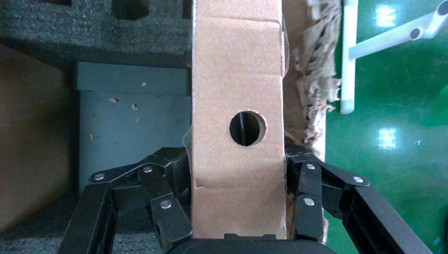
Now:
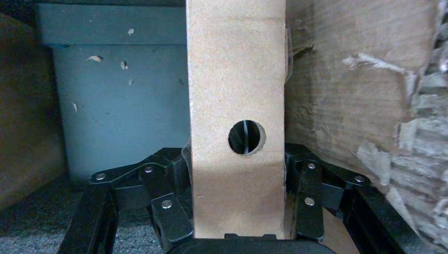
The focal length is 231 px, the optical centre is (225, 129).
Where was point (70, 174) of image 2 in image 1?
[79, 191]
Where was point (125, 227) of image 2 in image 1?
[127, 234]
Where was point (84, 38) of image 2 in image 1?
[107, 87]
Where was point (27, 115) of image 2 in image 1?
[53, 141]
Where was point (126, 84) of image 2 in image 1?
[134, 121]
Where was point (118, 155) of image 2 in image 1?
hidden
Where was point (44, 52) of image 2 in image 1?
[72, 93]
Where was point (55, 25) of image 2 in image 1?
[87, 76]
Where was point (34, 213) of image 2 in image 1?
[51, 221]
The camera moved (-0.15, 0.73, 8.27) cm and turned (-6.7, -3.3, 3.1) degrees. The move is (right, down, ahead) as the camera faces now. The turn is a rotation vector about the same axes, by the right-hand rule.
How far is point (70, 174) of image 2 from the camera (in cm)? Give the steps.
Same point in image 1: (79, 191)
Lens distortion: small
Corrected for the turn = (79, 191) rotated by (6.7, 3.3, -3.1) degrees = (103, 168)
Disparity in x = 103 - 70 = 33 px
Pixels from centre = 103 - 225 = -122 px
Depth = (focal length * move right - pixels from centre * move ahead) / disparity = (231 * (-0.15) - (-122) * 8.27) / 33 = (-34.65 - (-1008.94)) / 33 = 974.29 / 33 = 29.5 cm
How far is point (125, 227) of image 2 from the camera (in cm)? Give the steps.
Same point in image 1: (127, 234)
Lens distortion: small
Corrected for the turn = (127, 234) rotated by (6.7, 3.3, -3.1) degrees = (151, 205)
Disparity in x = 151 - 125 = 26 px
Pixels from centre = 151 - 225 = -74 px
Depth = (focal length * move right - pixels from centre * move ahead) / disparity = (231 * (-0.15) - (-74) * 8.27) / 26 = (-34.65 - (-611.98)) / 26 = 577.33 / 26 = 22.2 cm
